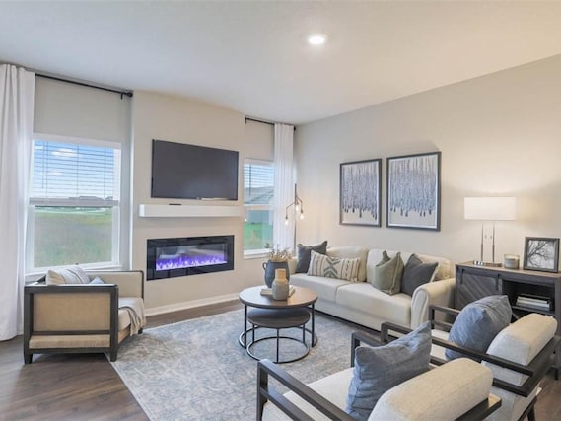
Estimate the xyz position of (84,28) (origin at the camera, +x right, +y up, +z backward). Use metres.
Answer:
(-1.62, 1.51, -2.81)

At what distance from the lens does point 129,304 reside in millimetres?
3372

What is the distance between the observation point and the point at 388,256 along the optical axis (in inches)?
156

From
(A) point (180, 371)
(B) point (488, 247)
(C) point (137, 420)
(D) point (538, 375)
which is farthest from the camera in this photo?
(B) point (488, 247)

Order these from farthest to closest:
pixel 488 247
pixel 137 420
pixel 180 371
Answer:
pixel 488 247
pixel 180 371
pixel 137 420

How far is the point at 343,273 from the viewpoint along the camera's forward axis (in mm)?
4273

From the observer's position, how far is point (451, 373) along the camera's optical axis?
124 centimetres

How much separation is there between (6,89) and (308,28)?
10.5 ft

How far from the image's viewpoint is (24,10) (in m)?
2.58

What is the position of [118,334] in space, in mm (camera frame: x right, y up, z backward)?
(-1482, -1142, -3106)

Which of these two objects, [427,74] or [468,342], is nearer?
[468,342]

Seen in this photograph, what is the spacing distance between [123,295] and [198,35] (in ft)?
8.99

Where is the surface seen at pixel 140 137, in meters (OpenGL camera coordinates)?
(-1.79, 0.93, -4.31)

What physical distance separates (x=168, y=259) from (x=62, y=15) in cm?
294

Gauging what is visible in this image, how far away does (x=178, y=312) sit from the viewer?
445cm

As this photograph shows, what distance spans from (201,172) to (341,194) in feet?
7.07

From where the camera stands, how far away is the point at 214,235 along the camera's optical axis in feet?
16.3

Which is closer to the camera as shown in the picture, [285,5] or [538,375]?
[538,375]

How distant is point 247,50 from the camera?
10.2 feet

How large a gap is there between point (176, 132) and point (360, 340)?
369 cm

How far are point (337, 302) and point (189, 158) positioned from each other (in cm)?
277

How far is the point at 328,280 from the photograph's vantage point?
4.26m

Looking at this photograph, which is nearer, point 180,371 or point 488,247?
point 180,371
